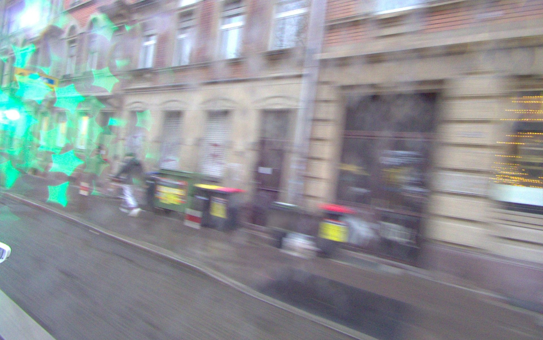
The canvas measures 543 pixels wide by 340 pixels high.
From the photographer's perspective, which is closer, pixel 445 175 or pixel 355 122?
pixel 445 175

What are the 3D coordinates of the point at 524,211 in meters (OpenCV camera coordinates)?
(4.44, 0.57, 4.91)

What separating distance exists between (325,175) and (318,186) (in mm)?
294

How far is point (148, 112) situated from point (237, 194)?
5.25m

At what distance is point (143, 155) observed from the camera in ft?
32.6

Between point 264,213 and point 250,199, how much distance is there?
521 millimetres

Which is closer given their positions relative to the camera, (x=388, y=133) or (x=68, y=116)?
(x=388, y=133)

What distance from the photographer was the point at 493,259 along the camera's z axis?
489 cm

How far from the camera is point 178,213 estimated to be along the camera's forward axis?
339 inches

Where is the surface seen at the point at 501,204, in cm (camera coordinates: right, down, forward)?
(415, 46, 507)

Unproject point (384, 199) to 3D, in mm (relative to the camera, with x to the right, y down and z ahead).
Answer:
(2471, 454, 6167)

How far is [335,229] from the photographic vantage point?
5590 mm

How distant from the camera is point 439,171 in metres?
5.44

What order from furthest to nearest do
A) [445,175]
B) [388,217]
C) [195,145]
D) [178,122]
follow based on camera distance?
[178,122] → [195,145] → [388,217] → [445,175]

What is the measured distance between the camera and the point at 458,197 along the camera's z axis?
5135 millimetres

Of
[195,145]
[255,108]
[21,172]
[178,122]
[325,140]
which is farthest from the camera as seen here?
[21,172]

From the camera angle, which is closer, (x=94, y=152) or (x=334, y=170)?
(x=334, y=170)

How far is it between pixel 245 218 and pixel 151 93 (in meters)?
5.86

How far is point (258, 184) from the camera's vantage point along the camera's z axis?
757 cm

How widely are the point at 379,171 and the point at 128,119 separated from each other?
30.2ft

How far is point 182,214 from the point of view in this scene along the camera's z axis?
24.6 ft

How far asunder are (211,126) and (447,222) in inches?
259

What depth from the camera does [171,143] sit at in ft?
31.1
